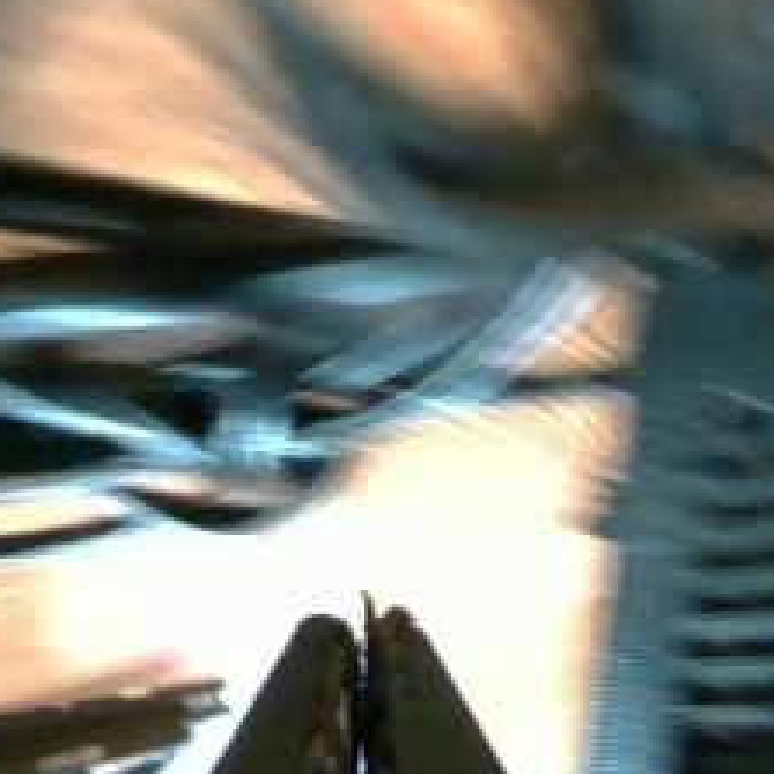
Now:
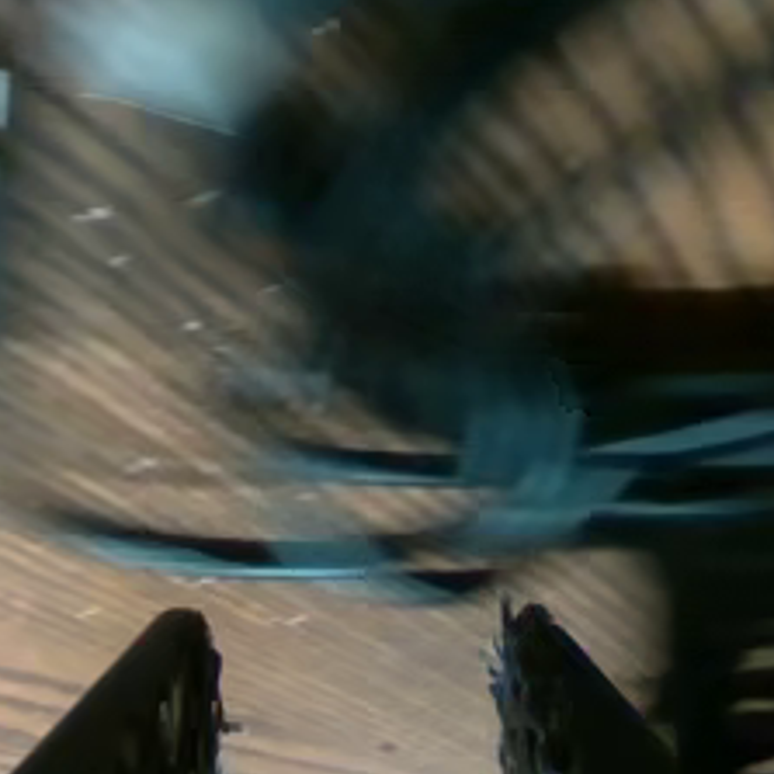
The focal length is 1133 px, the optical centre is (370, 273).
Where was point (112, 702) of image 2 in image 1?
on the gripper
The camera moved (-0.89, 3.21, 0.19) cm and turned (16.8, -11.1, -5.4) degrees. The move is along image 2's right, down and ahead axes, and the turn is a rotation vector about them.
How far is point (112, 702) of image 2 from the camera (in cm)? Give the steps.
Match in image 1: it moves with the camera, so can't triangulate
Estimated depth ≈ 7.5 cm
